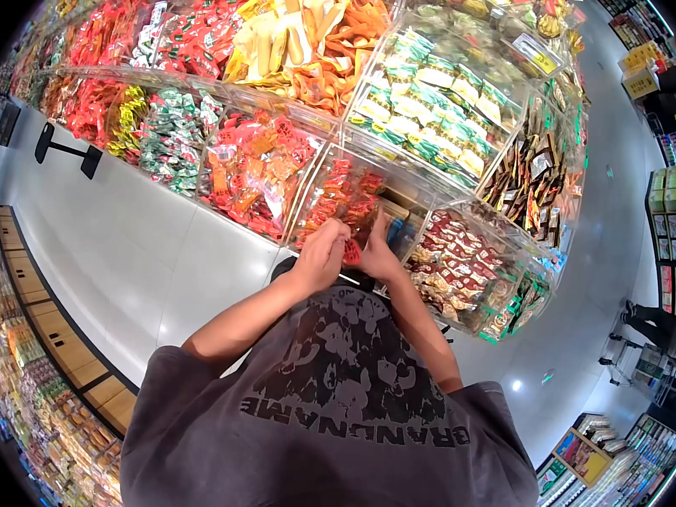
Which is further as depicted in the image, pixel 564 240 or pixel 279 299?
pixel 564 240

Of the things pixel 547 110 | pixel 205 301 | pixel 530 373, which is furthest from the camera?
pixel 530 373

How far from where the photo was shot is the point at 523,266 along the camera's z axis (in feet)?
1.673

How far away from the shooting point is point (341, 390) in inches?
9.68

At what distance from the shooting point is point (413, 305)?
1.415 feet

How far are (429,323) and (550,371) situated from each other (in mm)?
2447

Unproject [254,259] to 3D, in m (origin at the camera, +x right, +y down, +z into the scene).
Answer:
(-0.502, 0.037, 1.502)

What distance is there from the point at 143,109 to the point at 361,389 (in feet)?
2.952

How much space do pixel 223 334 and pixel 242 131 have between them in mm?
401

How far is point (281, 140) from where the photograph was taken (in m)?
0.439

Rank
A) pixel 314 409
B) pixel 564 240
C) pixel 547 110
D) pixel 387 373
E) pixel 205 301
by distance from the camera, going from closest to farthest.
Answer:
pixel 314 409 → pixel 387 373 → pixel 547 110 → pixel 564 240 → pixel 205 301

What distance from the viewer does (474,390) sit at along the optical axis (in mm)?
295

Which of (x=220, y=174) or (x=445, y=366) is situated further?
(x=220, y=174)

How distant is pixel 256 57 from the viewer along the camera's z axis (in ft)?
1.086

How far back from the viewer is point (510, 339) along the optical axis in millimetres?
1649

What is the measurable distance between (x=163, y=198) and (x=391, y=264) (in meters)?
1.608

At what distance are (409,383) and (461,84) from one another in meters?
0.457

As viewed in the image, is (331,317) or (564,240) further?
(564,240)

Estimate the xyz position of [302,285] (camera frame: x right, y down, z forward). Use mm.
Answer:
(-56, 50, 402)

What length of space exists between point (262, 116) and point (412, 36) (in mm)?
316

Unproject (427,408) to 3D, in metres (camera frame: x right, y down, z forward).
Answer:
(0.093, 0.163, 0.225)

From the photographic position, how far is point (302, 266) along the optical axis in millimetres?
402

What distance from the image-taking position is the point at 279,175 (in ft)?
1.508
